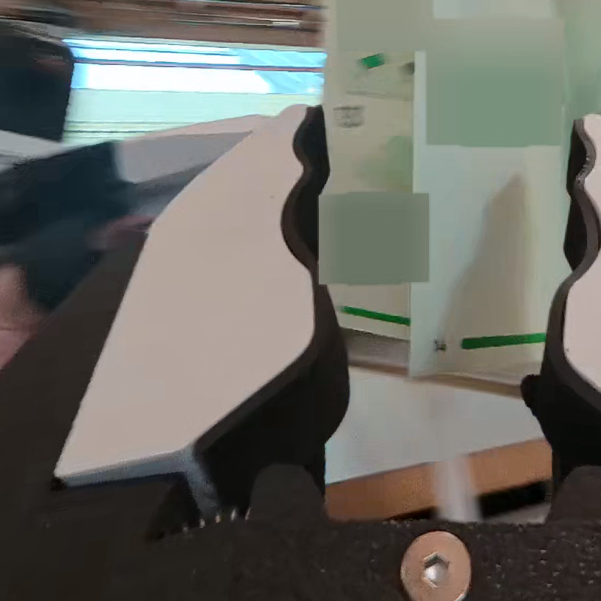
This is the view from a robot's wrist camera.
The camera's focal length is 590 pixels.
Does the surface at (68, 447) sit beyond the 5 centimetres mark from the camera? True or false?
true

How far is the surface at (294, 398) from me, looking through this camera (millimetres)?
75

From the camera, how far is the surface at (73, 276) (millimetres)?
199

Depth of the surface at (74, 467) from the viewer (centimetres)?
7.3

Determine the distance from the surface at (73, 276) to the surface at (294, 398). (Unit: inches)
5.5

